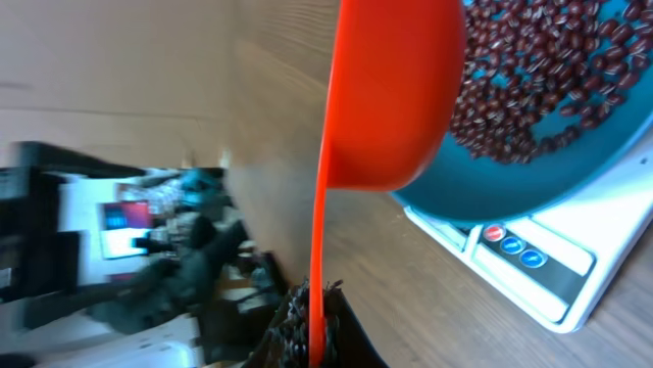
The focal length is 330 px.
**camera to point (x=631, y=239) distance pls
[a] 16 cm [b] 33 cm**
a

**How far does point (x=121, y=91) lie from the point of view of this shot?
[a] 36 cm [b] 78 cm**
b

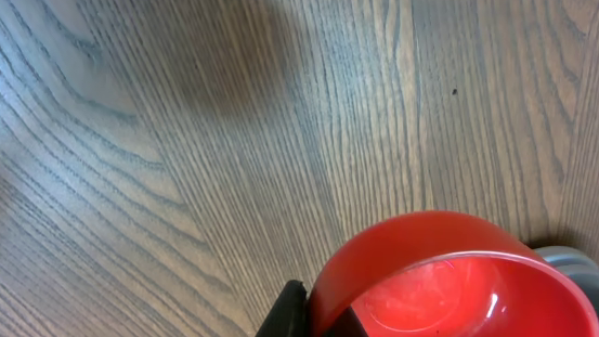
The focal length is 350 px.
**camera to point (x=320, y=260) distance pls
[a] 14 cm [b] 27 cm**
b

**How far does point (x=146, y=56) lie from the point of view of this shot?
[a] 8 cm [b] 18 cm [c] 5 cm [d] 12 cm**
b

